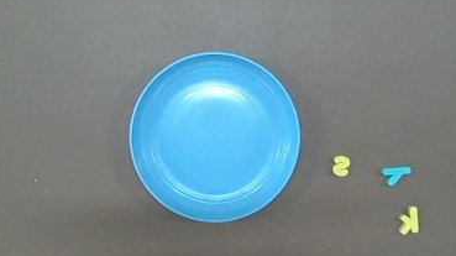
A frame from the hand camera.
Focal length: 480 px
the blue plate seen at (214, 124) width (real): 196 mm.
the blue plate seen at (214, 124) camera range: 572 mm.
